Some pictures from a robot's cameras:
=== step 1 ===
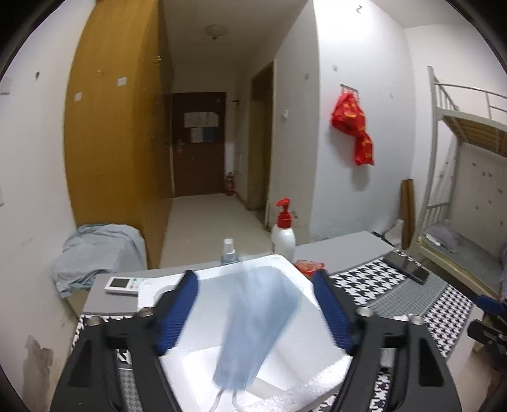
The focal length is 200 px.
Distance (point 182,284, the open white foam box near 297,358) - 0.20 m.
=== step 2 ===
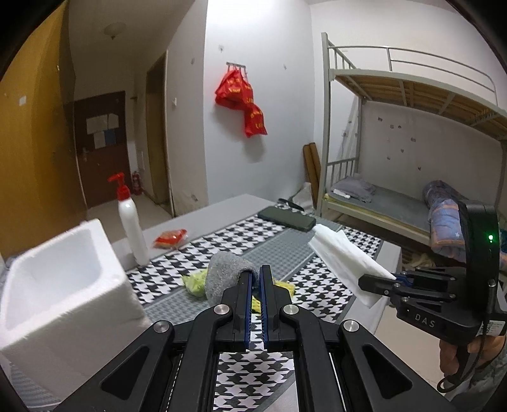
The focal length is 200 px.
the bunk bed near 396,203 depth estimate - 1.43 m.
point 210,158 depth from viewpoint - 1.42 m.
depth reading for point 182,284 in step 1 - 0.09 m.
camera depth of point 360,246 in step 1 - 0.58 m.
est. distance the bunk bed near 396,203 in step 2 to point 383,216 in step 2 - 0.41 m.
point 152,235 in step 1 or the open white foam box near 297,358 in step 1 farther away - Point 152,235 in step 1.
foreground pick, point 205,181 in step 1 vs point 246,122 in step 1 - Point 246,122 in step 1.
